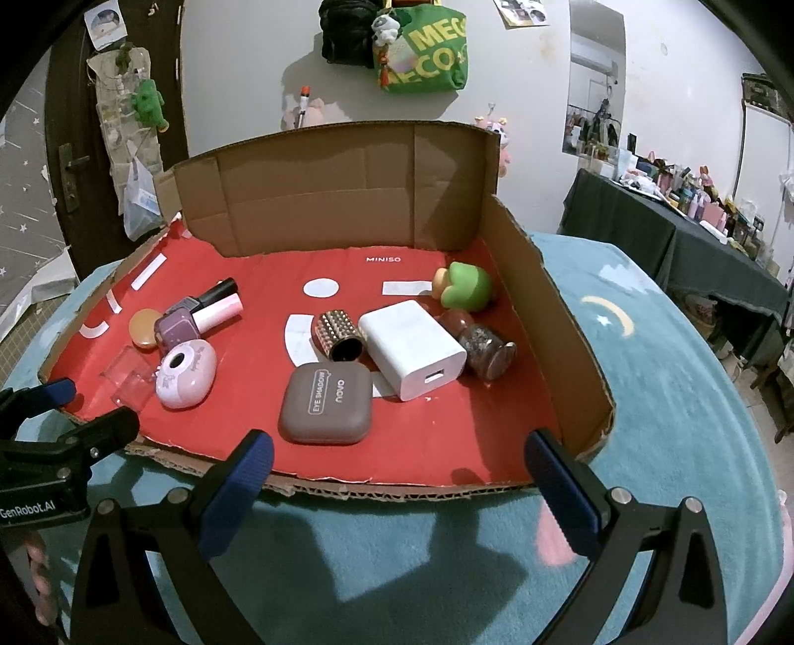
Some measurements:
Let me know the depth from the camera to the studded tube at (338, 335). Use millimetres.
~182 mm.
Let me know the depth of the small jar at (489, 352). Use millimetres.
~173 mm.
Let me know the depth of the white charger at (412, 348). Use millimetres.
~174 mm.
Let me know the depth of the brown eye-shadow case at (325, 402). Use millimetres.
~152 mm.
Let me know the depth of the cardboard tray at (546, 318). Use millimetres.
~147 mm.
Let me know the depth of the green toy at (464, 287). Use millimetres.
~217 mm.
